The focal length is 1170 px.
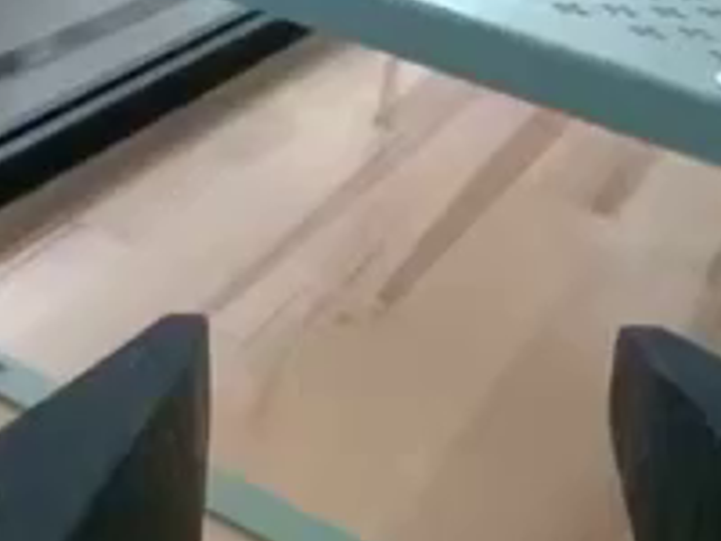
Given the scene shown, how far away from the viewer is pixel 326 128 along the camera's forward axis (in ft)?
1.647

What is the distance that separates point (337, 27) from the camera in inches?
9.33

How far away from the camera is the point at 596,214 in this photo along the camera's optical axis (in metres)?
0.469

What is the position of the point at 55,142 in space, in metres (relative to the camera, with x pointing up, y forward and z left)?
(0.050, 0.451, 0.119)

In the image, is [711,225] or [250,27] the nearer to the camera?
[711,225]

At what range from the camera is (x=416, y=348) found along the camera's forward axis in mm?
383

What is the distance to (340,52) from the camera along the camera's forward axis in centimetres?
57.0

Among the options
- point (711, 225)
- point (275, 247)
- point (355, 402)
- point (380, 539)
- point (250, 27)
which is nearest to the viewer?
point (380, 539)

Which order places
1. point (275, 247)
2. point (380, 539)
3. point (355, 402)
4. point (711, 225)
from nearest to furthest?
point (380, 539) → point (355, 402) → point (275, 247) → point (711, 225)

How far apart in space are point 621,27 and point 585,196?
0.843 ft

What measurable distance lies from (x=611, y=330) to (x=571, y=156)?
0.123 meters

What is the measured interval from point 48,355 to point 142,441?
0.288m

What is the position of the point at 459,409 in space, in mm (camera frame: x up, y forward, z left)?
(-42, 360, -30)

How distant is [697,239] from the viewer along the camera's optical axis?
1.519 ft

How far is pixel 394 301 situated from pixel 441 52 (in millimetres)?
182

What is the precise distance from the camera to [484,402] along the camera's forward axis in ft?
1.198

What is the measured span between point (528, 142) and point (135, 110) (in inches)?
6.73

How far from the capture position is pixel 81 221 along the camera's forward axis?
420 millimetres

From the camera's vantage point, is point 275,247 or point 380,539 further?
point 275,247

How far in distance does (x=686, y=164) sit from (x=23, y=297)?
292mm

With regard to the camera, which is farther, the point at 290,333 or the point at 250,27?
the point at 250,27

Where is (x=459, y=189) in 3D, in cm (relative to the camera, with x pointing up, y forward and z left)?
(3.3, 47.3, -4.0)

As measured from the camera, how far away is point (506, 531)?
1.056ft
